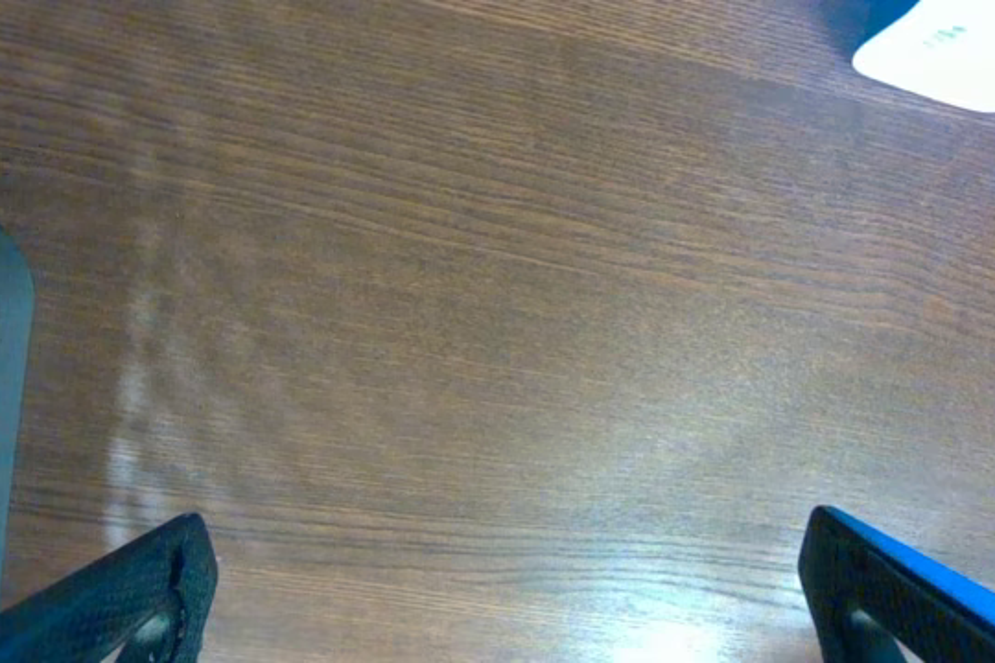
How should I move, left or right, to get my gripper in line with the white barcode scanner? Return JSON. Answer: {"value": "right"}
Would the hand remain short of the white barcode scanner following a 4.9 inches forward move along its axis? Return JSON. Answer: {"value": true}
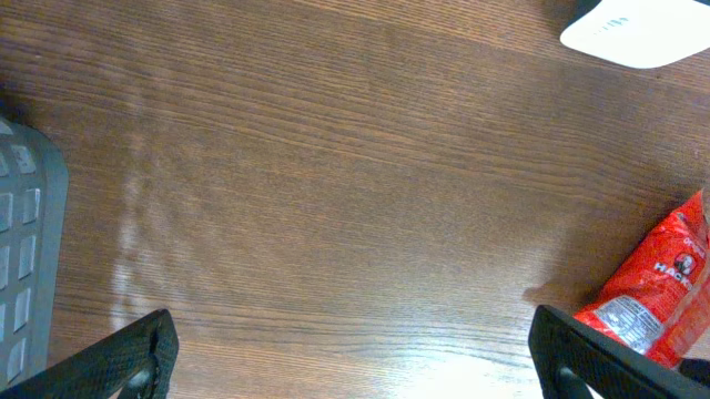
How should I move, left or right, to get my gripper in line with the red snack bag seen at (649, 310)? Return JSON. Answer: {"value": "right"}
Would the hand remain short of the white barcode scanner following a 3 inches forward move along its axis? Return JSON. Answer: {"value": true}
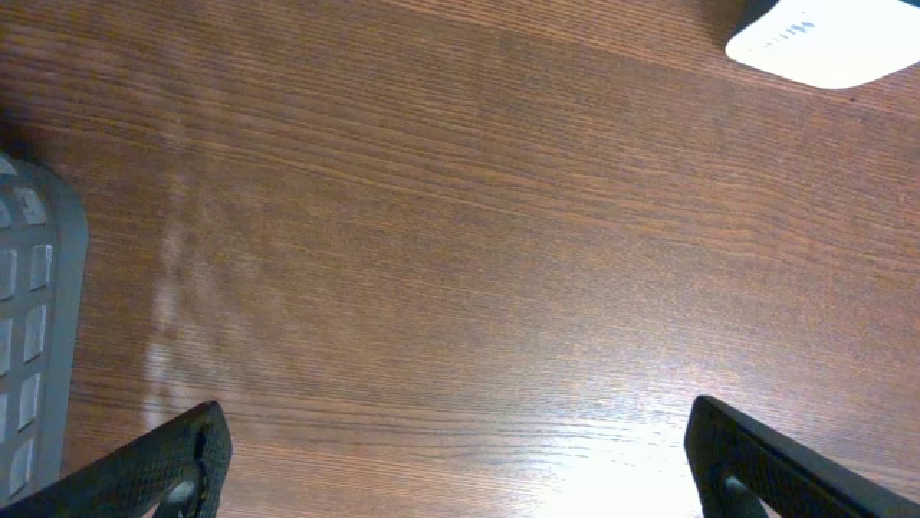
How should I move, left or right, to get my gripper in line with the white barcode scanner? Return JSON. Answer: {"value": "right"}
Would the hand remain short of the white barcode scanner following a 5 inches forward move along its axis? Return JSON. Answer: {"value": true}
